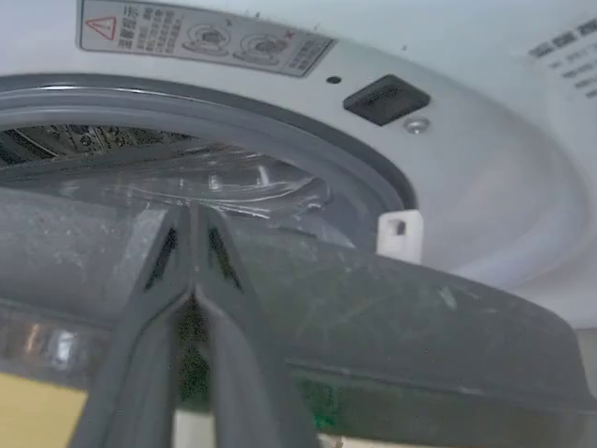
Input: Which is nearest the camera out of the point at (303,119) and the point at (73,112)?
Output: the point at (73,112)
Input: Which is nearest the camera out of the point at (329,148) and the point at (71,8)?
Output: the point at (71,8)
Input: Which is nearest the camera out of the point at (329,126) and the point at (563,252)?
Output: the point at (329,126)
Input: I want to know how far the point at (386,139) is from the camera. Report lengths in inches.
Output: 8.1 in
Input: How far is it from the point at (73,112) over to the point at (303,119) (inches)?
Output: 3.9 in
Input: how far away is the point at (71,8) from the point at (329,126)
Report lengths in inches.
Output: 4.6 in
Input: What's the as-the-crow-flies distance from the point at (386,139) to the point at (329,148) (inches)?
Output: 0.9 in
